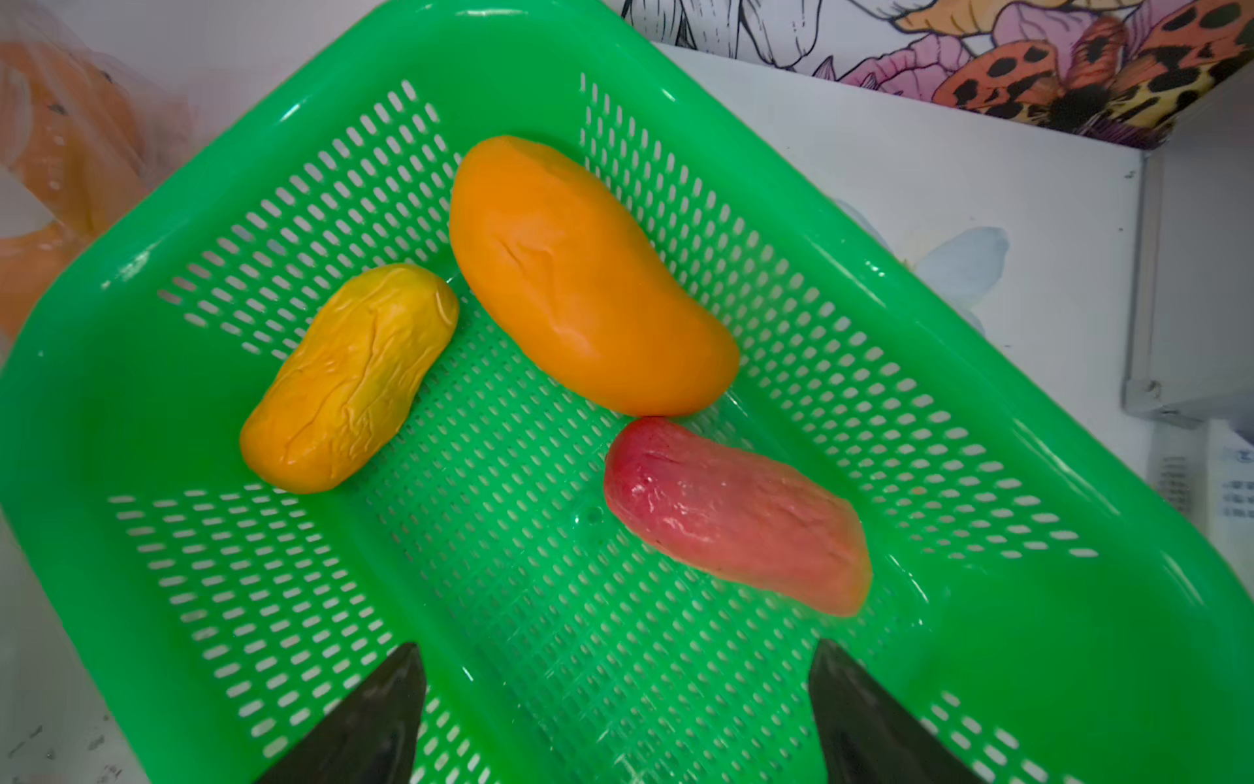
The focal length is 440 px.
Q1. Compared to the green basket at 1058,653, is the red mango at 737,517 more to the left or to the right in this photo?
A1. left

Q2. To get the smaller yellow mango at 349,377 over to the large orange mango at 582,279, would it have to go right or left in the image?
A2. right

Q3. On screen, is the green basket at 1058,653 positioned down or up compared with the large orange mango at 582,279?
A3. down

